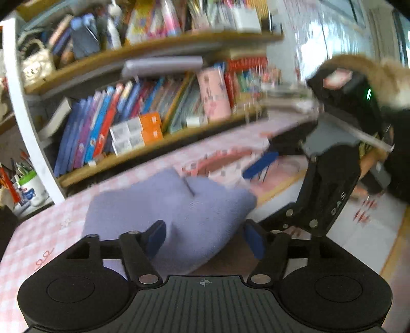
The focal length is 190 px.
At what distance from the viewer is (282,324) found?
0.119 ft

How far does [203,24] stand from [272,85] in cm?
34.6

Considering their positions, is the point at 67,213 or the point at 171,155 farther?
the point at 171,155

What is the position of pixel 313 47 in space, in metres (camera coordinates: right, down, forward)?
(0.825, -0.992, 1.038)

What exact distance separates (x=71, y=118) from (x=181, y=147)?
355 millimetres

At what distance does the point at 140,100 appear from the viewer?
0.514 meters

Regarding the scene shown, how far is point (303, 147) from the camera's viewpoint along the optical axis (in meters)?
0.194

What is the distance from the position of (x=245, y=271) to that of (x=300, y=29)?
1514mm

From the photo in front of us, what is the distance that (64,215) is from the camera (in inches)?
13.69

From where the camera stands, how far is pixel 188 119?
564 millimetres

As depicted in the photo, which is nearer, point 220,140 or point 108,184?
point 108,184

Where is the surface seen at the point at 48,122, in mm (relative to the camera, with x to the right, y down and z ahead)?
(-422, -147, 370)

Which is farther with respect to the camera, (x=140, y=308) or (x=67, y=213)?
(x=67, y=213)

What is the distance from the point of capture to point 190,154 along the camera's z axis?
0.480m

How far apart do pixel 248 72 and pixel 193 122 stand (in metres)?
0.318

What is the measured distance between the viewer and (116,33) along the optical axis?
377 mm

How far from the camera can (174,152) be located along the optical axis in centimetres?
51.9

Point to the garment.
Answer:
(213,209)
